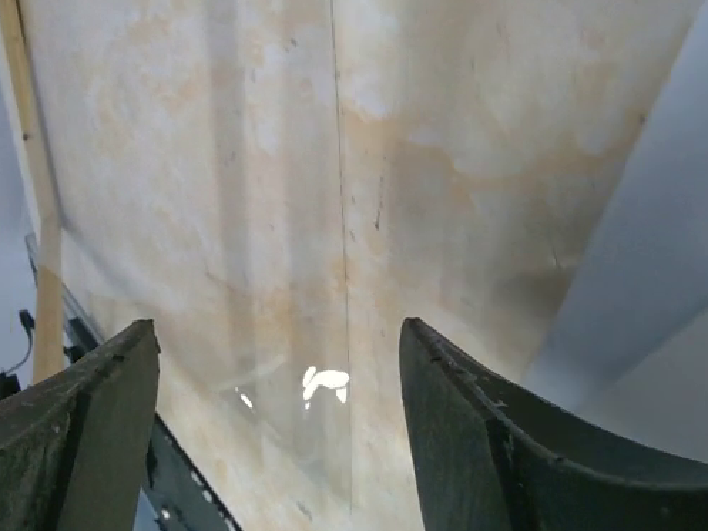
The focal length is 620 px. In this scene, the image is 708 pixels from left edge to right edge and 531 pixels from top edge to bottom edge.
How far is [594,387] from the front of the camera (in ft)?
0.429

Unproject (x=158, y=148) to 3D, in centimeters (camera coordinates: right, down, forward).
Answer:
(-9.6, -5.8, 29.4)

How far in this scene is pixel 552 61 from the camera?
0.391ft

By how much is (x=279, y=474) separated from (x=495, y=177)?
199 millimetres

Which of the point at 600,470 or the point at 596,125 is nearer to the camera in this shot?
the point at 600,470

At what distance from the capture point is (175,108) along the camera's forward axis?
10.39 inches

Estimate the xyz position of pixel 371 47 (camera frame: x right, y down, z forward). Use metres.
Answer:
(0.004, -0.056, 0.156)

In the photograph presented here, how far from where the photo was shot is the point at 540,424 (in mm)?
88

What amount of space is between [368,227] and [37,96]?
418 millimetres

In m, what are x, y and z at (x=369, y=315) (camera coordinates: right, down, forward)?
(0.004, 0.015, 0.192)

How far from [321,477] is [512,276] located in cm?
14.6

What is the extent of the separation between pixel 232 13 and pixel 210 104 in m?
0.043

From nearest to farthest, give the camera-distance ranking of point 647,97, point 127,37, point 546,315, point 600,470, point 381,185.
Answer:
point 600,470 → point 647,97 → point 546,315 → point 381,185 → point 127,37

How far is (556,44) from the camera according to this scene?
118mm

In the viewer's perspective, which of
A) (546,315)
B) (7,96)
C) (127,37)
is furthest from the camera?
(7,96)

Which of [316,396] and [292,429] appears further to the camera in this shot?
[292,429]

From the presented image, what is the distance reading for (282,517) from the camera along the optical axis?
0.297m

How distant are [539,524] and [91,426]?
0.065m

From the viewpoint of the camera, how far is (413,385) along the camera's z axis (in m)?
0.135

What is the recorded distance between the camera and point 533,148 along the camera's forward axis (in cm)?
12.8

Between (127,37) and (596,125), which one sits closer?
(596,125)

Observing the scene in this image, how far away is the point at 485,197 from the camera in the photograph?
5.60 inches

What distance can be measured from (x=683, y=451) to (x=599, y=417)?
17 millimetres
